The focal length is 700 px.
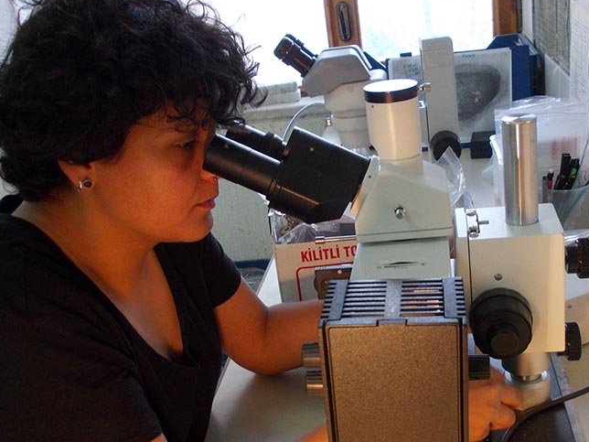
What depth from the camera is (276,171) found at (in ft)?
2.49

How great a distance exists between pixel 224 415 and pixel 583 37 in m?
1.16

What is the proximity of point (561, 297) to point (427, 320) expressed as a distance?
244 millimetres

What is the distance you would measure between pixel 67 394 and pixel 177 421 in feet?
0.79

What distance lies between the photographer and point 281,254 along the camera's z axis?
1243 millimetres

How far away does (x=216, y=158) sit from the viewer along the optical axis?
792 millimetres

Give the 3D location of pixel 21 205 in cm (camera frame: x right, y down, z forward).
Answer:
(-38, -2, 101)

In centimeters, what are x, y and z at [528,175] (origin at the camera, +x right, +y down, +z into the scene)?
(24, -5, 71)

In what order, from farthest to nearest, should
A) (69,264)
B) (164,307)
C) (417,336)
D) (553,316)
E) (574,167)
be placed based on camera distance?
(574,167)
(164,307)
(69,264)
(553,316)
(417,336)

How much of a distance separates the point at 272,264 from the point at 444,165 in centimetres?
45

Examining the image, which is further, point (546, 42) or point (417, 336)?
point (546, 42)

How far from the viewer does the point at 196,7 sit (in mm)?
1017

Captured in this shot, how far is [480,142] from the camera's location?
1979 mm

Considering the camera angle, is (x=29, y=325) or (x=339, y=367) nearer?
(x=339, y=367)

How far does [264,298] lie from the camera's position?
1435 millimetres

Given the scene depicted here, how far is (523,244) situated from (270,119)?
2191 millimetres

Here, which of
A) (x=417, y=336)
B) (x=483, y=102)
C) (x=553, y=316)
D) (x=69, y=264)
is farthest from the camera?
(x=483, y=102)

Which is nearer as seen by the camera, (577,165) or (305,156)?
(305,156)

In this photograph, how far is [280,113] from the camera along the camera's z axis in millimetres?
2818

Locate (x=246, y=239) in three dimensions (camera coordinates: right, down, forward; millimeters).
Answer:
(-203, 80, 2996)

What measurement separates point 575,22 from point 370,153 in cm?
87

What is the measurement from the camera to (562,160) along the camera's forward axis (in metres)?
1.41

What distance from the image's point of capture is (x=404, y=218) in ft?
2.58
